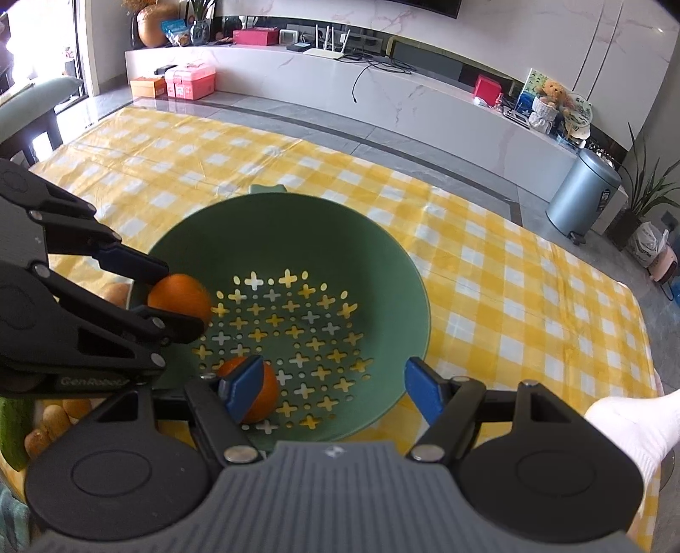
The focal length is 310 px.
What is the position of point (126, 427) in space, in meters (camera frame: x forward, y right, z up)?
(0.057, -0.048, -0.033)

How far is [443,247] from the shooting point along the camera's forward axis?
0.366 m

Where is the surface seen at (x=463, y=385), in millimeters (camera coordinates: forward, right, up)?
(91, 41, -31)

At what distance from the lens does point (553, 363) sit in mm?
284

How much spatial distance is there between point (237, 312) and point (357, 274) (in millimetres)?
110

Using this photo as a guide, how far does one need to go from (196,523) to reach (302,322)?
0.239m

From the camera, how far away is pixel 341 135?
137.3 cm

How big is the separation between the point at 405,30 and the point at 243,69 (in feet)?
3.051

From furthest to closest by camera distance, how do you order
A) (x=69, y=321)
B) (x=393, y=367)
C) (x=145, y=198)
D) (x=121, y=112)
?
(x=121, y=112) → (x=145, y=198) → (x=393, y=367) → (x=69, y=321)

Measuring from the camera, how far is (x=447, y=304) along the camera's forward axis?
0.313 m

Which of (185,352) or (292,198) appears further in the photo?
(292,198)

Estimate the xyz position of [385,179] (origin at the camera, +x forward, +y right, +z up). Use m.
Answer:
(0.437, 0.073, 0.153)

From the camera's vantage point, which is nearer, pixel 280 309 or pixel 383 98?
pixel 280 309

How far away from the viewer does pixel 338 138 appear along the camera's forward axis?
4.449ft

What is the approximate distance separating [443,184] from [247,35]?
4.848ft

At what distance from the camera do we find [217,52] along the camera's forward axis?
55.94 inches

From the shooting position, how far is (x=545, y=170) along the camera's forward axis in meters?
1.265

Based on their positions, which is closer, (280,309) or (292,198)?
(292,198)

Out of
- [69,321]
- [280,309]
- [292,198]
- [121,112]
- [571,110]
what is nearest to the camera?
[69,321]

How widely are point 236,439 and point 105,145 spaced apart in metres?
0.609

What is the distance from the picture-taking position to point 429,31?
47.28 inches

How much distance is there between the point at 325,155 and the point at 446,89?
1.260 metres

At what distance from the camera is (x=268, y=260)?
0.284 metres
